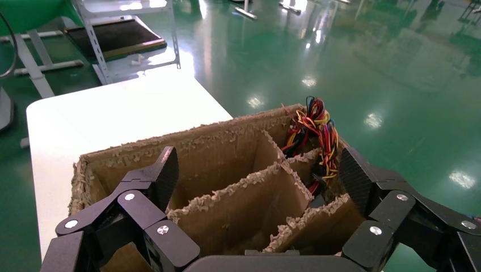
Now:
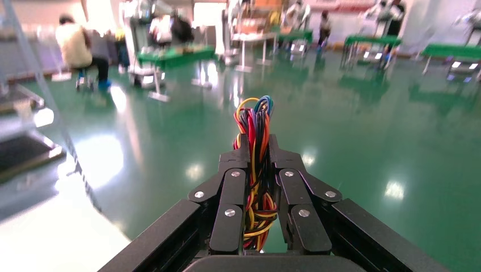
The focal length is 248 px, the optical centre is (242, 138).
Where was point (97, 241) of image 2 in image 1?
[205, 111]
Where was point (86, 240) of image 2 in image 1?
[197, 108]
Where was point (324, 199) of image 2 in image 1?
on the gripper
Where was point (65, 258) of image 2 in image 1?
[182, 116]
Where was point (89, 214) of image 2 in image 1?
[198, 90]
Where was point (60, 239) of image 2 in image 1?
[176, 102]
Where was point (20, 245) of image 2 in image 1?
[147, 98]
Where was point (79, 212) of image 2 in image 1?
[189, 86]
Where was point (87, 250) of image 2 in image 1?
[198, 115]
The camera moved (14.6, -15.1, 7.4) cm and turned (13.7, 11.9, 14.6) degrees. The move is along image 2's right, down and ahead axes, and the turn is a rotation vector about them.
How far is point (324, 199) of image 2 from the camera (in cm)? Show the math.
Match in image 1: it moves with the camera, so can't triangulate
Depth ≈ 9.6 cm
